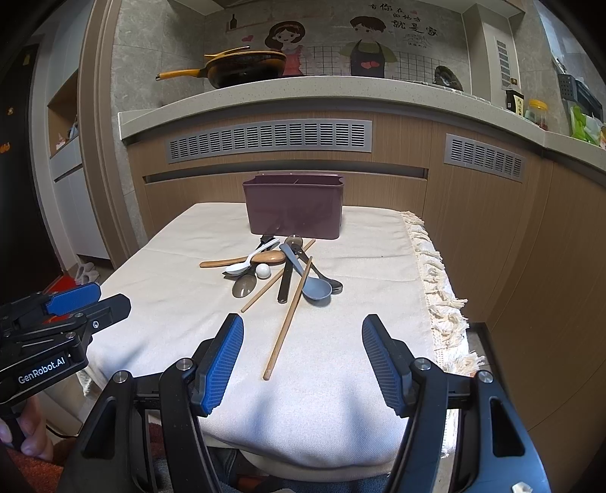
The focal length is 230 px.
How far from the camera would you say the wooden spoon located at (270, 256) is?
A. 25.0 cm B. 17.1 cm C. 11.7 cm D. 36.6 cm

D

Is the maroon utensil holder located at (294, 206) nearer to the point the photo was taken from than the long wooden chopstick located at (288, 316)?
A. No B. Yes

A

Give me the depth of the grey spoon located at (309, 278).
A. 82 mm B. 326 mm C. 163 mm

B

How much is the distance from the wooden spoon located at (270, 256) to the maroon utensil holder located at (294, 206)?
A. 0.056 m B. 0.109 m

B

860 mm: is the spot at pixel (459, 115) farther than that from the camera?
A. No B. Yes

A

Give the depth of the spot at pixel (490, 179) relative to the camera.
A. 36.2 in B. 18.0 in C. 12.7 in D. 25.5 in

B

